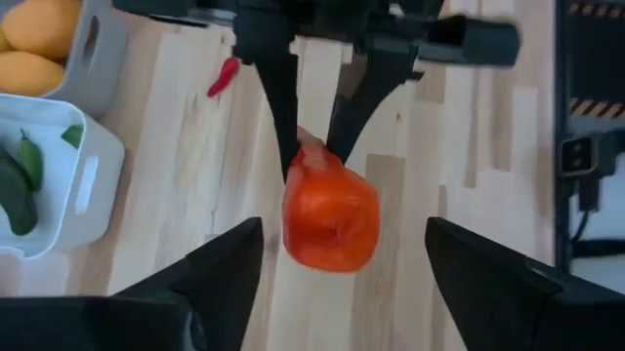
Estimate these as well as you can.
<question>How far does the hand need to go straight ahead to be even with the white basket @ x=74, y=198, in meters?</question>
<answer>Something like 0.157 meters.</answer>
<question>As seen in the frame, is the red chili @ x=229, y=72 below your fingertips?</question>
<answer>No.</answer>
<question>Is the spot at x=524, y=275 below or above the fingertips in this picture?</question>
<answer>The spot at x=524, y=275 appears below the fingertips in the picture.</answer>
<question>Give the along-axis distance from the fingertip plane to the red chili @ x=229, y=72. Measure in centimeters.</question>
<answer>29.3 centimeters.</answer>
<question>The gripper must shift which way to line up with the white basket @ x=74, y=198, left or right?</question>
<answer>For the white basket @ x=74, y=198, it's left.</answer>
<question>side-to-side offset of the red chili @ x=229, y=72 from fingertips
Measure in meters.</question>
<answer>0.113 meters left to line up with the red chili @ x=229, y=72.</answer>
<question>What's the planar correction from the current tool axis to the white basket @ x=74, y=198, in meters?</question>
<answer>In the end effector's frame, pointing the fingers straight at the white basket @ x=74, y=198 calls for a shift of 0.224 meters left and 0.056 meters down.</answer>
